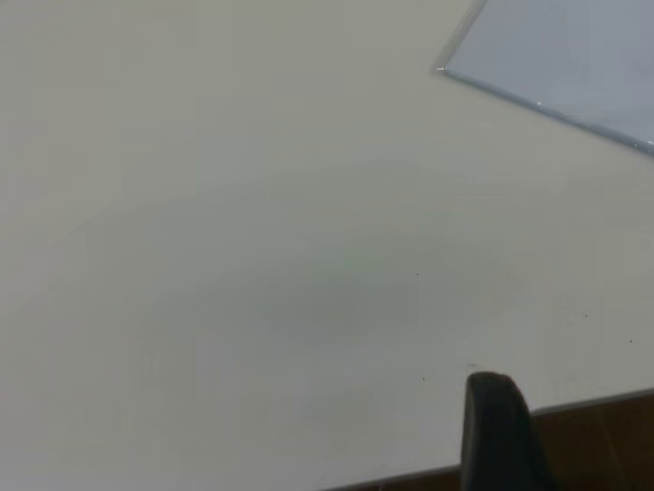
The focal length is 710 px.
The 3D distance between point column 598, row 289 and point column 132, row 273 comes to 13.2 in.
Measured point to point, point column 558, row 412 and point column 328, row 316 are 6.9 in apart.
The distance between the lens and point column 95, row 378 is 19.7 in.
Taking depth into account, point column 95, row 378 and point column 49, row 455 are 2.2 in apart.
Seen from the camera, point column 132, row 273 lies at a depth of 21.0 in.
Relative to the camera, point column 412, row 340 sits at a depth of 19.2 in.
